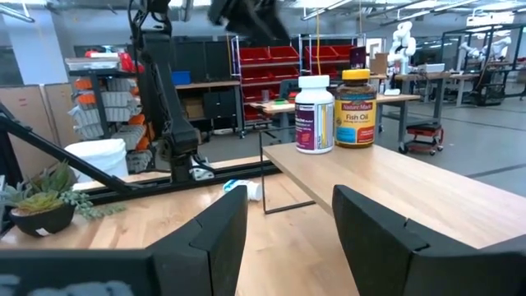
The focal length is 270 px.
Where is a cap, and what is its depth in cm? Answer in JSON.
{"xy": [315, 81], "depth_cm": 44.9}
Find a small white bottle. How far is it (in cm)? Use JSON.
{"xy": [255, 190], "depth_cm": 62.8}
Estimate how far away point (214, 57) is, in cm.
440.9
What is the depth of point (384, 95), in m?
2.933
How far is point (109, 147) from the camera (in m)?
2.117
